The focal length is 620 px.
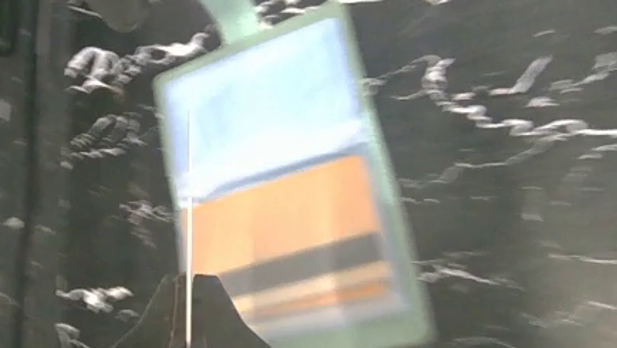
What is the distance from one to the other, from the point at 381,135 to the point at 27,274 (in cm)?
21.0

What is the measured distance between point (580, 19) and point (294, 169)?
0.13 meters

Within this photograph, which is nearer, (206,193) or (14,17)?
(206,193)

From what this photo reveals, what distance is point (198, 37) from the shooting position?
1.068 feet

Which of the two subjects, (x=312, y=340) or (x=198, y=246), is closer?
(x=312, y=340)

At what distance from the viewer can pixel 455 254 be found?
0.26 metres

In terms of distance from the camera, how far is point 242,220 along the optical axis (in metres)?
0.28

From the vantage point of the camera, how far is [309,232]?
0.862 feet

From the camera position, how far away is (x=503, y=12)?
0.912 feet

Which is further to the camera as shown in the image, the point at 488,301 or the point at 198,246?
the point at 198,246

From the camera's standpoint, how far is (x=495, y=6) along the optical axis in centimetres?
28.0

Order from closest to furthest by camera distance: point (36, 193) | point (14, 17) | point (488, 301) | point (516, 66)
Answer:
1. point (488, 301)
2. point (516, 66)
3. point (36, 193)
4. point (14, 17)

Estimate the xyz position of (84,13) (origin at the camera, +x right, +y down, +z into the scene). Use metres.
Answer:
(-0.135, -0.097, 0.360)

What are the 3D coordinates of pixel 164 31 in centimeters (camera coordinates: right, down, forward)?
(-8.0, -7.8, 33.5)

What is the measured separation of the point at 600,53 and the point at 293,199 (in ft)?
0.43

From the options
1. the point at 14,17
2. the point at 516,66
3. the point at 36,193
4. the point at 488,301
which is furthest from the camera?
the point at 14,17

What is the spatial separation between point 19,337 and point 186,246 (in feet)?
0.41

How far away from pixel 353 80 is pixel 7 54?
0.765ft

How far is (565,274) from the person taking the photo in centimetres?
24.4

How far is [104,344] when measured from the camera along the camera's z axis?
29.7 centimetres

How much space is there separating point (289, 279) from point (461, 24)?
0.13m

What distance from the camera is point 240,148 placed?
11.31 inches

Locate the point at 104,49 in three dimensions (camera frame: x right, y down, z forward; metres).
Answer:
(-0.118, -0.073, 0.346)
